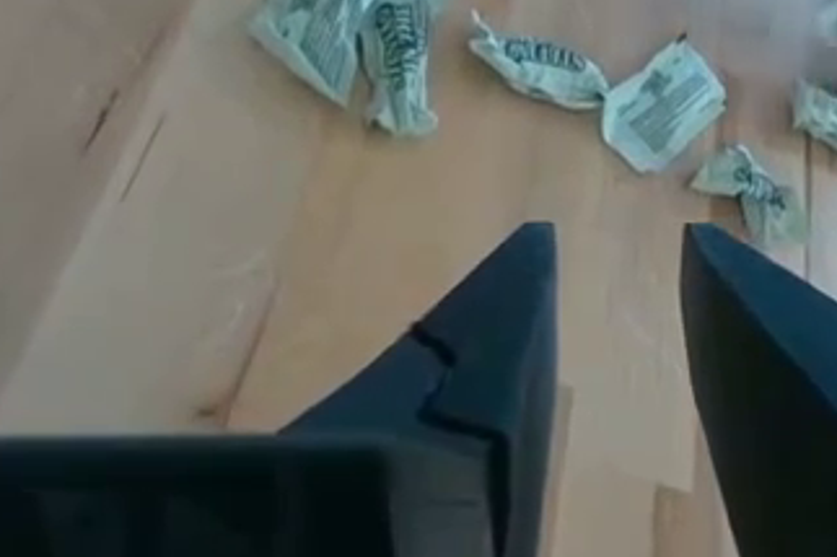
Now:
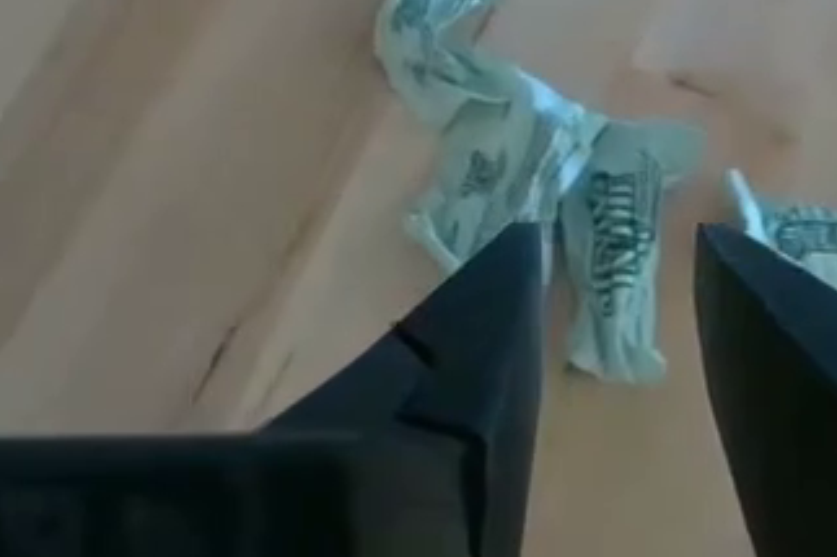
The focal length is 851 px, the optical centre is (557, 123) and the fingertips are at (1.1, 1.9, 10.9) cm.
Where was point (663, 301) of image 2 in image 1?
[430, 83]
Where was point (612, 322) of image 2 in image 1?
[402, 93]
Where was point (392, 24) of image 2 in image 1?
out of view
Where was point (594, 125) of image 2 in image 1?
out of view
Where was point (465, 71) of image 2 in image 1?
out of view
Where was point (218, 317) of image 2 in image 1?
[102, 81]
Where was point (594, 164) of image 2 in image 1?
out of view
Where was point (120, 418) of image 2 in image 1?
[26, 156]
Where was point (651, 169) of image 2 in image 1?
[422, 2]
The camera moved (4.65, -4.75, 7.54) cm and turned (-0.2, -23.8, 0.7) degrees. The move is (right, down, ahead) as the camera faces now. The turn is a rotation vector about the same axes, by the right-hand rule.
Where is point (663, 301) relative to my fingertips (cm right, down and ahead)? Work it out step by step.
Same point in image 1: (430, 83)
Lens distortion: small
With the camera's turn undone = (430, 83) rotated by (0.2, 23.8, -0.7) degrees = (789, 78)
Disparity in y = 78 - 301 = -223 px
Pixels from centre = 78 - 123 = -45 px
Depth = (focal length * move down - pixels from centre * move ahead) / disparity = (851 * (-4.75) - (-45) * 7.54) / (-223) = (-4042.25 - (-339.3)) / (-223) = -3702.95 / (-223) = 16.6 cm
Right of the camera = (x - centre x) * depth / focal length = (663 - 557) * 16.6 / 851 = 2.1 cm
Down from the camera = (y - centre y) * depth / focal length = (301 - 123) * 16.6 / 851 = 3.5 cm
From the fingertips = (right, down, depth) - fingertips = (2.1, 3.5, 16.6) - (1.1, 1.9, 10.9) = (1.0, 1.6, 5.7) cm
Between the fingers? no
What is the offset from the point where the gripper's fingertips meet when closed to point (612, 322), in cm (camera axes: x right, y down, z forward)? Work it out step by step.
Same point in image 1: (402, 93)
Lens distortion: small
With the camera's turn undone = (402, 93) rotated by (0.2, 23.8, -0.7) degrees = (761, 89)
Disparity in y = 89 - 322 = -233 px
Pixels from centre = 89 - 123 = -34 px
Depth = (focal length * move down - pixels from centre * move ahead) / disparity = (851 * (-4.75) - (-34) * 7.54) / (-233) = (-4042.25 - (-256.36)) / (-233) = -3785.89 / (-233) = 16.2 cm
Right of the camera = (x - centre x) * depth / focal length = (612 - 557) * 16.2 / 851 = 1.0 cm
Down from the camera = (y - centre y) * depth / focal length = (322 - 123) * 16.2 / 851 = 3.8 cm
From the fingertips = (right, down, depth) - fingertips = (1.0, 3.8, 16.2) - (1.1, 1.9, 10.9) = (-0.1, 1.9, 5.3) cm
Between the fingers? no
